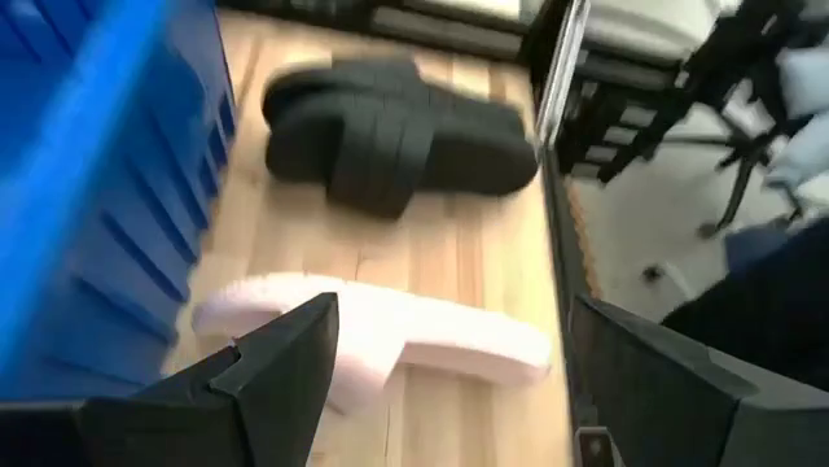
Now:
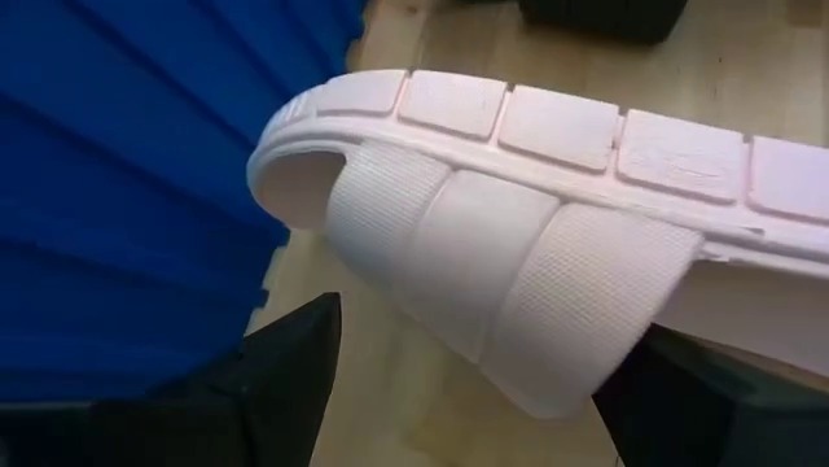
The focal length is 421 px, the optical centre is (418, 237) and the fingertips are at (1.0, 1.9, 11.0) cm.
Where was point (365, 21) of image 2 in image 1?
[220, 185]
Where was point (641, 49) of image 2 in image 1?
[390, 221]
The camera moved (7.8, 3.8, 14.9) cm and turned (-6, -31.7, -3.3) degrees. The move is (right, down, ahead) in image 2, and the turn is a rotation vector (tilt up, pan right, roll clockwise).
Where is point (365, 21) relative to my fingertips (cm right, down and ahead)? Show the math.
Same point in image 1: (220, 185)
Lens distortion: small
With the camera's turn undone = (220, 185) rotated by (6, 31.7, 3.3) degrees = (469, 141)
Parallax in y = 141 - 21 = 120 px
Pixels from centre = 141 - 237 = -96 px
Depth = (focal length * move down - pixels from centre * move ahead) / parallax = (421 * 3.8 - (-96) * 14.9) / 120 = (1599.8 - (-1430.4)) / 120 = 3030.2 / 120 = 25.3 cm
Right of the camera = (x - centre x) * depth / focal length = (365 - 418) * 25.3 / 421 = -3.2 cm
Down from the camera = (y - centre y) * depth / focal length = (21 - 237) * 25.3 / 421 = -13.0 cm
From the fingertips = (right, down, depth) - fingertips = (-3.2, -13.0, 25.3) - (1.0, 1.9, 11.0) = (-4.2, -14.9, 14.3) cm
Between the fingers? no
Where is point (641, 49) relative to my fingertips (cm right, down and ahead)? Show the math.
Same point in image 1: (390, 221)
Lens distortion: small
With the camera's turn undone = (390, 221) rotated by (6, 31.7, 3.3) degrees = (645, 176)
Parallax in y = 176 - 49 = 127 px
Pixels from centre = 176 - 237 = -61 px
Depth = (focal length * move down - pixels from centre * move ahead) / parallax = (421 * 3.8 - (-61) * 14.9) / 127 = (1599.8 - (-908.9)) / 127 = 2508.7 / 127 = 19.8 cm
Right of the camera ~ 10.7 cm
Down from the camera ~ -8.9 cm
From the fingertips = (right, down, depth) - fingertips = (10.7, -8.9, 19.8) - (1.0, 1.9, 11.0) = (9.7, -10.8, 8.8) cm
Between the fingers? no
